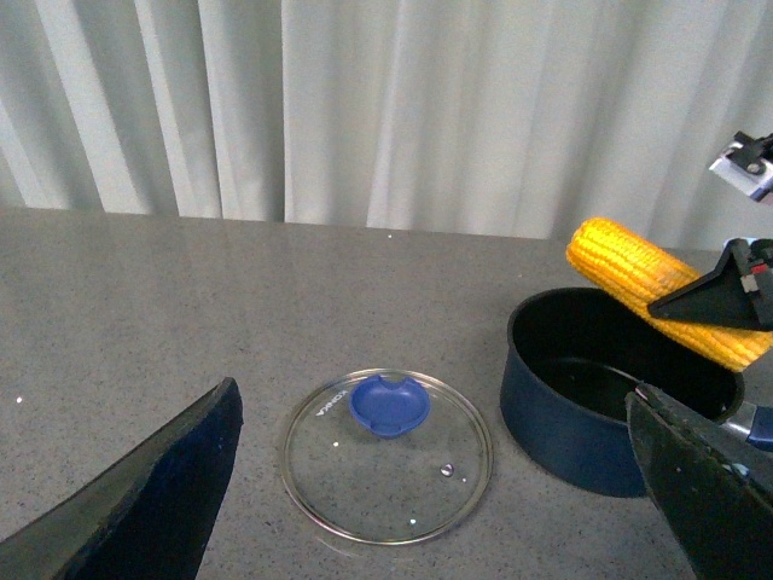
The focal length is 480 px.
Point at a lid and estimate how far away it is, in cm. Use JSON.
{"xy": [388, 467], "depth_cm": 37.4}
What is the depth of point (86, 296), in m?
0.58
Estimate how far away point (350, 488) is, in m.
0.36
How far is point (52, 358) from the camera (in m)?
0.48
